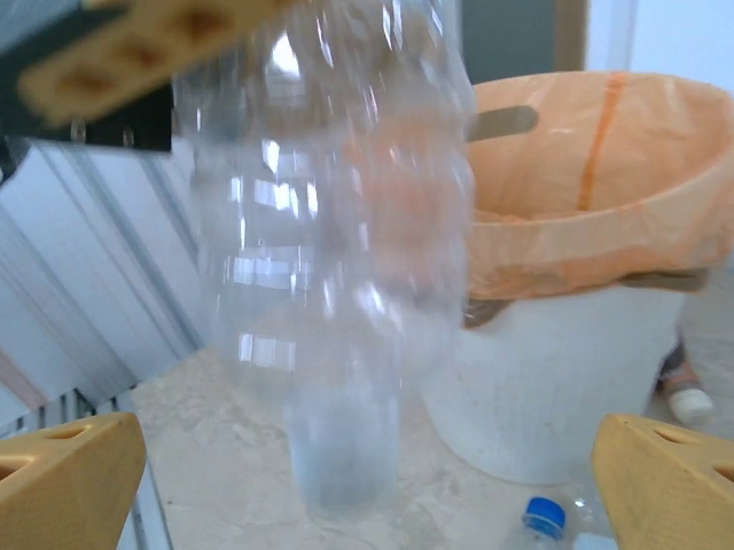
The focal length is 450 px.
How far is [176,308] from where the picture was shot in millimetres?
713

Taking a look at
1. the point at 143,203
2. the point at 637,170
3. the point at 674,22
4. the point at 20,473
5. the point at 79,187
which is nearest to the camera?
the point at 20,473

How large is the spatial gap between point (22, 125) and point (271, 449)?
482 millimetres

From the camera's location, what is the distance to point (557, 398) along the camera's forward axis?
32.5 cm

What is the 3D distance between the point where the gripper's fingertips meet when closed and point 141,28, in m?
0.086

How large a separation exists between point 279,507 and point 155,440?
8.12 inches

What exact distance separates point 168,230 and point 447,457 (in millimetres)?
489

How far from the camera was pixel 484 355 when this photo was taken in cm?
30.4

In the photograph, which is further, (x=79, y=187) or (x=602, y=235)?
(x=79, y=187)

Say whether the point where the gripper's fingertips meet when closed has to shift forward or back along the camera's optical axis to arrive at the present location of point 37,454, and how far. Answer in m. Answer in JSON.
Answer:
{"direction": "back", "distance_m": 0.022}

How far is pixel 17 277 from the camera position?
0.580 m

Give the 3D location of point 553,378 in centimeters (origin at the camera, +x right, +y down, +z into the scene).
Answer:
(13.0, 7.3, 31.0)

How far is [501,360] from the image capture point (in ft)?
0.994

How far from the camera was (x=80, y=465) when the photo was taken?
0.248ft

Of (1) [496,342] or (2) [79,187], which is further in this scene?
(2) [79,187]

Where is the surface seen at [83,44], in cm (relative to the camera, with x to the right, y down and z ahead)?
(-5.0, -4.0, 7.9)

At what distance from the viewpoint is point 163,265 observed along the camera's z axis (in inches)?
26.52

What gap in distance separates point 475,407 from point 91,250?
1.785 ft

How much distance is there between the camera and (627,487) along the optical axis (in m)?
0.083

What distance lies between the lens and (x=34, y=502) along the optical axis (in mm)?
66

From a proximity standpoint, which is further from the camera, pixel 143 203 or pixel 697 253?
pixel 143 203

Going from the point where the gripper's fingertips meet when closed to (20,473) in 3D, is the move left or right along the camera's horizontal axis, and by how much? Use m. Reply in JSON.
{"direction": "left", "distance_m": 0.052}

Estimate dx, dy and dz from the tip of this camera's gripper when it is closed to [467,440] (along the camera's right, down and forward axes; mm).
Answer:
(94, 120, 318)

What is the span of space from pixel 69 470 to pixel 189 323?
70.5cm

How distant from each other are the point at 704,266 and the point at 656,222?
0.044m

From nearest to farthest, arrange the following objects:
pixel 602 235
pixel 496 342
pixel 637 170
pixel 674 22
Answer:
pixel 602 235, pixel 496 342, pixel 637 170, pixel 674 22

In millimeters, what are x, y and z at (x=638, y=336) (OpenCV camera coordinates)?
(181, 42, 296)
